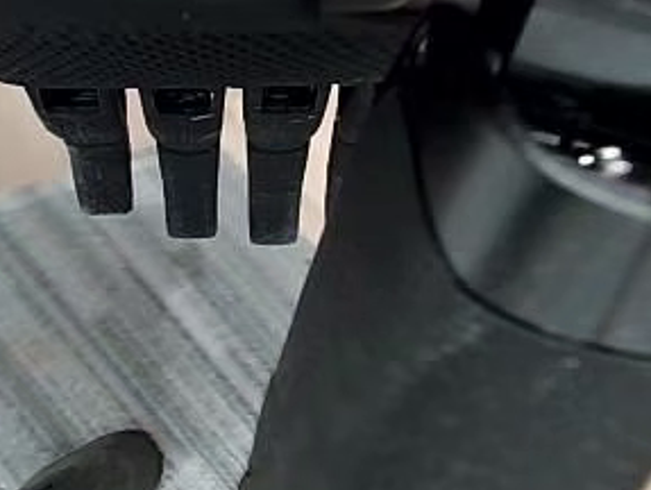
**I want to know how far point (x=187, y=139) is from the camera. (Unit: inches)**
5.9 inches

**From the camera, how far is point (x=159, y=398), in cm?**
55.6 centimetres

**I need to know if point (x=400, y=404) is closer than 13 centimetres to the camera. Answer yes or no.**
yes

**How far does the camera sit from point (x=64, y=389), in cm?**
54.0 centimetres

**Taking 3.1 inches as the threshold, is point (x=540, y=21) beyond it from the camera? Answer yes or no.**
no

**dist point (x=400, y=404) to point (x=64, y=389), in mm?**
529 millimetres

